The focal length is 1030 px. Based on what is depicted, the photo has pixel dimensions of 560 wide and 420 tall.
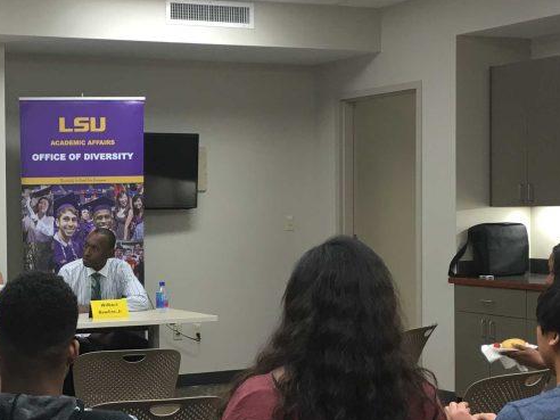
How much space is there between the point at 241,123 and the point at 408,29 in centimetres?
160

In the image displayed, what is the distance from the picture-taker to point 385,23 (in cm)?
833

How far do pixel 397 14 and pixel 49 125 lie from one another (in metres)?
2.85

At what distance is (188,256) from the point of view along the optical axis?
8.50m

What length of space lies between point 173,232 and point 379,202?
1710mm

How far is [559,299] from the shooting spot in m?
2.71

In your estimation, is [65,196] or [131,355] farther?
[65,196]

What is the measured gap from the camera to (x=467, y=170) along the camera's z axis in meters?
7.68

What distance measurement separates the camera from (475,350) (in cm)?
741

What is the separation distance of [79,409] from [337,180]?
7013 millimetres

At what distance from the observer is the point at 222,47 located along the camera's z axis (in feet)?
25.7

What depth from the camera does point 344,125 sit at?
8.90m

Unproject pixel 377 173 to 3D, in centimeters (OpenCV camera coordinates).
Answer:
(78, -29, 867)

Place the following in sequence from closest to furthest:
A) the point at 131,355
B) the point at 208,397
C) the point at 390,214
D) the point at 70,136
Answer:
the point at 208,397
the point at 131,355
the point at 70,136
the point at 390,214

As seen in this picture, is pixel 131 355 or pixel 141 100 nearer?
pixel 131 355

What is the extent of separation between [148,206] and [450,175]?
2.30 m

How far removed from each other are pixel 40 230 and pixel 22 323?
5348 mm

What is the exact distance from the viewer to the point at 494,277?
7.46 metres

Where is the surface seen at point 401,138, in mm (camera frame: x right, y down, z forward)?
(933, -559, 8354)

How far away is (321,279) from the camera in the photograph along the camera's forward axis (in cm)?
225

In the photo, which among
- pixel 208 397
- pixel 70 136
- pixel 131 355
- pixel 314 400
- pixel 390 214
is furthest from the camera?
pixel 390 214

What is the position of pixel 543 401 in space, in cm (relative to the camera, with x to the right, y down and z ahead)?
(64, 47, 262)
